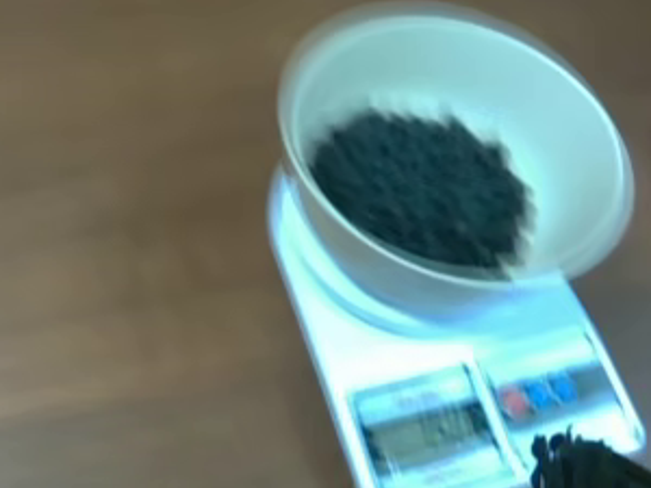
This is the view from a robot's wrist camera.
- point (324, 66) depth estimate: 37.5 centimeters
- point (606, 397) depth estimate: 38.7 centimeters
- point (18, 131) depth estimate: 42.8 centimeters
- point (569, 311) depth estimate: 40.5 centimeters
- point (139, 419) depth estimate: 35.0 centimeters
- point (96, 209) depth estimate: 40.9 centimeters
